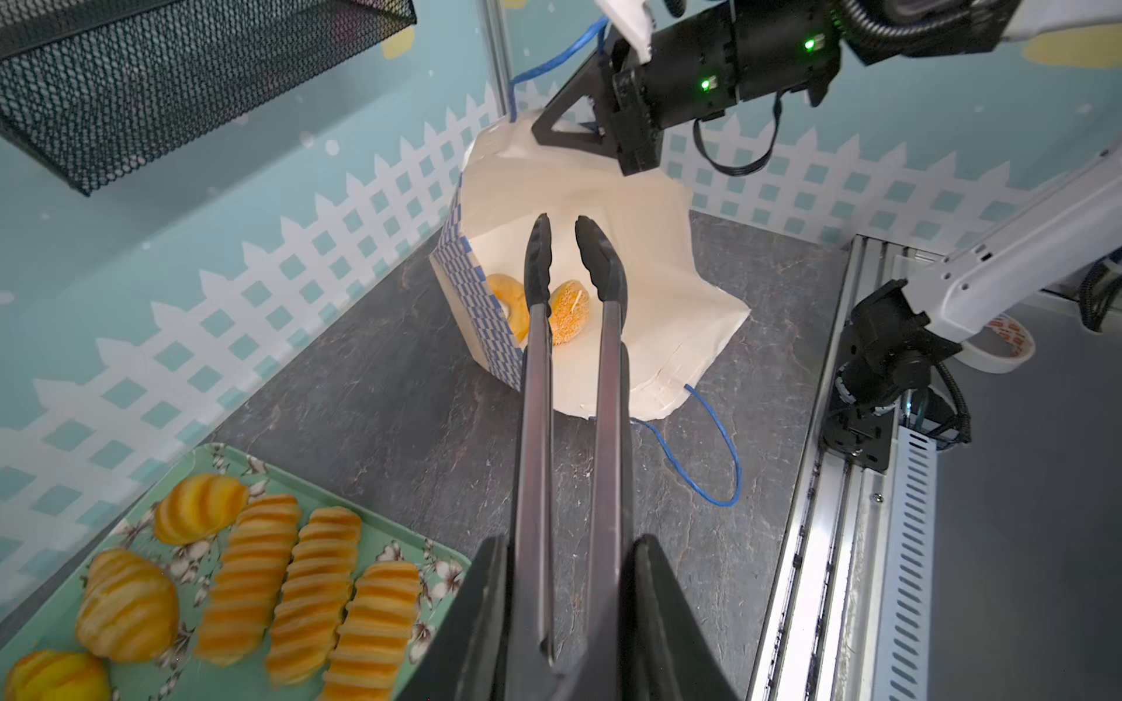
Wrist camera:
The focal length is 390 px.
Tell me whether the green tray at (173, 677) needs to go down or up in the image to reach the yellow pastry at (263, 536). up
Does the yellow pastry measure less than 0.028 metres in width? no
